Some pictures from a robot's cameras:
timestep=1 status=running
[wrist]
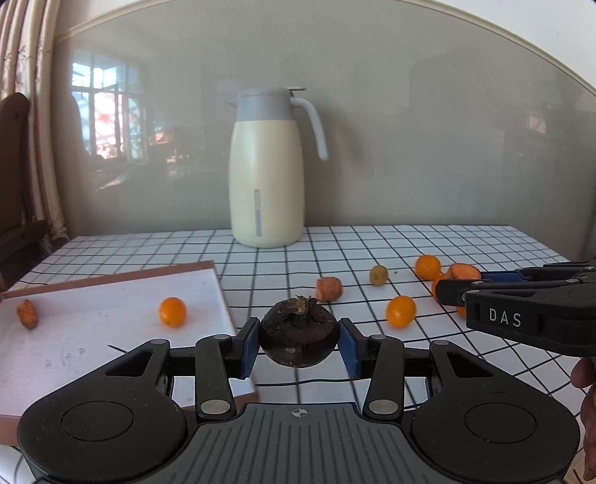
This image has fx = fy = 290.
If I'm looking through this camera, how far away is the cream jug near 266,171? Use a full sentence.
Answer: The camera sees the cream jug near 266,171 at a depth of 44.4 centimetres.
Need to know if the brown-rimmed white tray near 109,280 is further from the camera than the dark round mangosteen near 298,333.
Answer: Yes
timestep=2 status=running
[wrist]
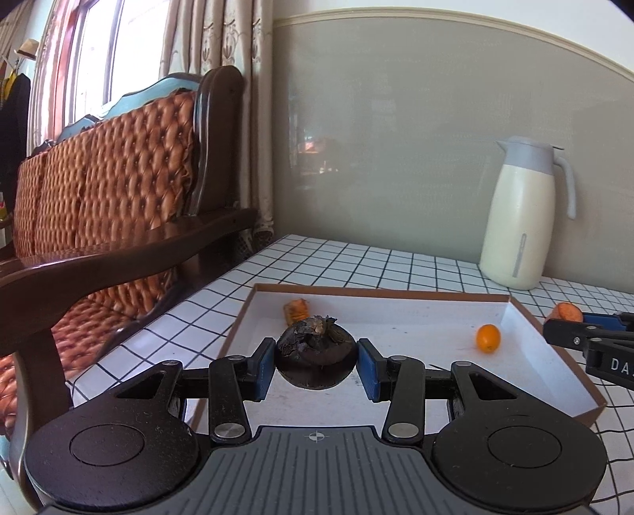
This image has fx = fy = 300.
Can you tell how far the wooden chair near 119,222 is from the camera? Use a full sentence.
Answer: The wooden chair near 119,222 has a depth from the camera of 59.1 centimetres.
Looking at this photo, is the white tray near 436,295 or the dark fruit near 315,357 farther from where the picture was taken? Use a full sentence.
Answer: Of the white tray near 436,295 and the dark fruit near 315,357, the camera is farther from the white tray.
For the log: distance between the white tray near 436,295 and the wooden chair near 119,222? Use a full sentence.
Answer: In the real scene, the white tray near 436,295 and the wooden chair near 119,222 are separated by 68.3 centimetres, point to point.
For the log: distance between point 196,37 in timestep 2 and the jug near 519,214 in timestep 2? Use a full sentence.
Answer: Between point 196,37 in timestep 2 and the jug near 519,214 in timestep 2, the distance is 82.2 centimetres.
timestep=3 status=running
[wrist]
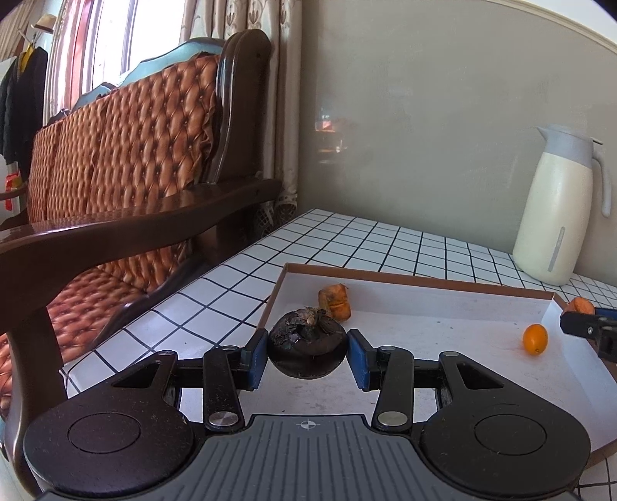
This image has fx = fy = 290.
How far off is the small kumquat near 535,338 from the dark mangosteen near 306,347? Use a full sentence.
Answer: The dark mangosteen near 306,347 and the small kumquat near 535,338 sit about 24.7 centimetres from each other.
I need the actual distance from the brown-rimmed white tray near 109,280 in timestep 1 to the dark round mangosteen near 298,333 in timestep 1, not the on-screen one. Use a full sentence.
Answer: As the crow flies, the brown-rimmed white tray near 109,280 in timestep 1 to the dark round mangosteen near 298,333 in timestep 1 is 28.1 centimetres.
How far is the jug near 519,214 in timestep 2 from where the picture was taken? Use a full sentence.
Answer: From the lens, the jug near 519,214 in timestep 2 is about 41.0 centimetres away.
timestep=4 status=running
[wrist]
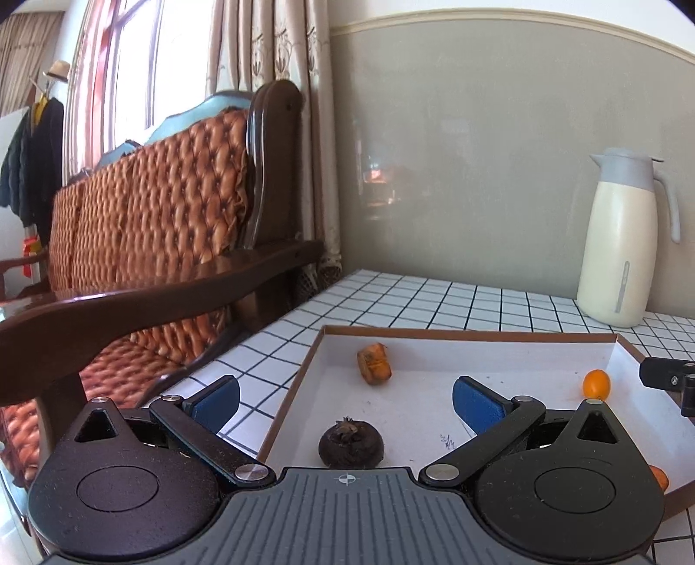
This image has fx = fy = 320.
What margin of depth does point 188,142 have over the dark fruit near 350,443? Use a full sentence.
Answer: With the dark fruit near 350,443 set to zero depth, point 188,142 sits at 39.6 centimetres.
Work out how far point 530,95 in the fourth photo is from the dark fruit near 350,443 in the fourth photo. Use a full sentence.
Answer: The real-world distance between point 530,95 in the fourth photo and the dark fruit near 350,443 in the fourth photo is approximately 62.1 centimetres.
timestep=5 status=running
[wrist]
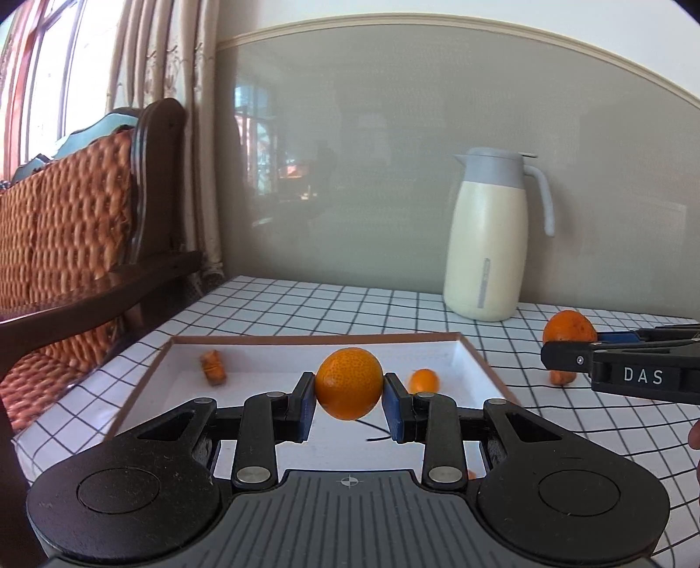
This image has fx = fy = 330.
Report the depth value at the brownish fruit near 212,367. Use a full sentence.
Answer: The distance from the camera to the brownish fruit near 212,367 is 31.2 centimetres.
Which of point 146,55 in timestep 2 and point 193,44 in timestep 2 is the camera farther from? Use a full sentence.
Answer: Of the pair point 146,55 in timestep 2 and point 193,44 in timestep 2, the one farther out is point 146,55 in timestep 2.
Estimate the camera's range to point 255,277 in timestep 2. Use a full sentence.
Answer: The distance from the camera to point 255,277 in timestep 2 is 46.0 centimetres.
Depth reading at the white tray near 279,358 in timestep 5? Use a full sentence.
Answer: The white tray near 279,358 in timestep 5 lies at roughly 34.5 centimetres from the camera.
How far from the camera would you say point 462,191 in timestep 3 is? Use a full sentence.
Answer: The camera is separated from point 462,191 in timestep 3 by 51.2 centimetres.
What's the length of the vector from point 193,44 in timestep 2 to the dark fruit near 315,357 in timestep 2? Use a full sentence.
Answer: The Euclidean distance from point 193,44 in timestep 2 to the dark fruit near 315,357 in timestep 2 measures 79.7 centimetres.
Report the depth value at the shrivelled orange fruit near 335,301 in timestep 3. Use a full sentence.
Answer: Along the camera's viewing axis, the shrivelled orange fruit near 335,301 in timestep 3 is 25.8 centimetres out.
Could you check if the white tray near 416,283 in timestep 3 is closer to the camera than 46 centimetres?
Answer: Yes
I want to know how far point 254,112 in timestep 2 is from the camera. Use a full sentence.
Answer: Along the camera's viewing axis, point 254,112 in timestep 2 is 59.6 centimetres out.
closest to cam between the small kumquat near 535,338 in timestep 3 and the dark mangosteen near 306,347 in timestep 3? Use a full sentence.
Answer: Looking at the small kumquat near 535,338 in timestep 3 and the dark mangosteen near 306,347 in timestep 3, the camera sits closer to the dark mangosteen.
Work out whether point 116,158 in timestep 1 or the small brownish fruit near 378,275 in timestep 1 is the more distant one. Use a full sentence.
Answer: Of point 116,158 in timestep 1 and the small brownish fruit near 378,275 in timestep 1, the one farther from the camera is point 116,158 in timestep 1.
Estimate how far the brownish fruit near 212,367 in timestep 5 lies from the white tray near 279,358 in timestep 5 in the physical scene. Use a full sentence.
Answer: The actual distance between the white tray near 279,358 in timestep 5 and the brownish fruit near 212,367 in timestep 5 is close to 7.3 centimetres.
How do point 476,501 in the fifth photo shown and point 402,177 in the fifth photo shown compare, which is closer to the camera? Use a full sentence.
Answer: Between point 476,501 in the fifth photo shown and point 402,177 in the fifth photo shown, the one more in the foreground is point 476,501 in the fifth photo shown.
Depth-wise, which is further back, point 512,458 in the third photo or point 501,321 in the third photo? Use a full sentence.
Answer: Looking at point 512,458 in the third photo and point 501,321 in the third photo, the one further back is point 501,321 in the third photo.
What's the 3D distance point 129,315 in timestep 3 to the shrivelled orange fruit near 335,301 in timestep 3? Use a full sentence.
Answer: The distance from point 129,315 in timestep 3 to the shrivelled orange fruit near 335,301 in timestep 3 is 31.0 centimetres.
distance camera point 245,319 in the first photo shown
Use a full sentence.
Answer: Along the camera's viewing axis, point 245,319 in the first photo shown is 30.7 centimetres out.
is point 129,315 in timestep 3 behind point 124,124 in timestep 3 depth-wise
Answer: No
